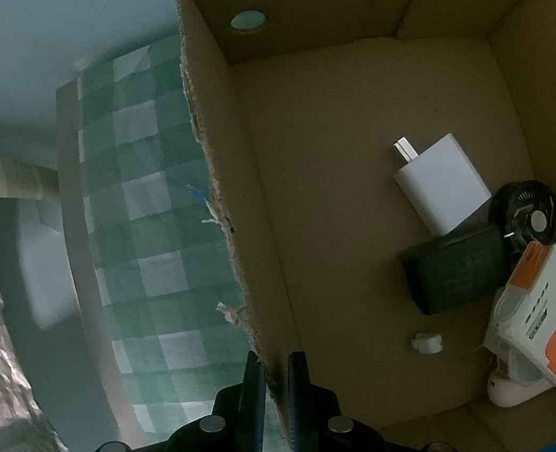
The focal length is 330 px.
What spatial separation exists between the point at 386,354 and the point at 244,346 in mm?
103

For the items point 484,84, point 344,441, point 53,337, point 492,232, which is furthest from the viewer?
point 53,337

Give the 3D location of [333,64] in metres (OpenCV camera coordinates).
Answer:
(0.040, -0.120, 0.216)

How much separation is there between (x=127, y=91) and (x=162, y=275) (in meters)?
0.151

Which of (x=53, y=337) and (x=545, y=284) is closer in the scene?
(x=545, y=284)

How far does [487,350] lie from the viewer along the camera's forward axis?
0.662ft

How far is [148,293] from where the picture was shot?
8.86 inches

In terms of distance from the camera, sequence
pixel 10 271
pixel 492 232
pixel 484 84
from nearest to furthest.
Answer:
pixel 492 232
pixel 484 84
pixel 10 271

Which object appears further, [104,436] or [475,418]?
[104,436]

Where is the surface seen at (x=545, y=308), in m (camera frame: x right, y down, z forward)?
(0.148, 0.038, 0.131)

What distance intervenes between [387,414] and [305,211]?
166 mm

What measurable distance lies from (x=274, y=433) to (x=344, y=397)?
0.213ft

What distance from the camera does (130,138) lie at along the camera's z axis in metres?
0.227

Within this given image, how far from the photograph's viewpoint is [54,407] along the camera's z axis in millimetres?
355

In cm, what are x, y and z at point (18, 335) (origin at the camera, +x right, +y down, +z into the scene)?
(-35.3, 13.2, 31.8)

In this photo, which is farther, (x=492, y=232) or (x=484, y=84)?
(x=484, y=84)

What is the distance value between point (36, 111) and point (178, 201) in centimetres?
22.6

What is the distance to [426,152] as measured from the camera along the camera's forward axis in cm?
18.8

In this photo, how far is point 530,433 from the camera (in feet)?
0.446

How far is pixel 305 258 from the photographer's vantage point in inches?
8.48

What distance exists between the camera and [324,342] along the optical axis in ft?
0.700

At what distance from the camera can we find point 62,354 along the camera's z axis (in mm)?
425

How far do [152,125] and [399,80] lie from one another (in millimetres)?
184
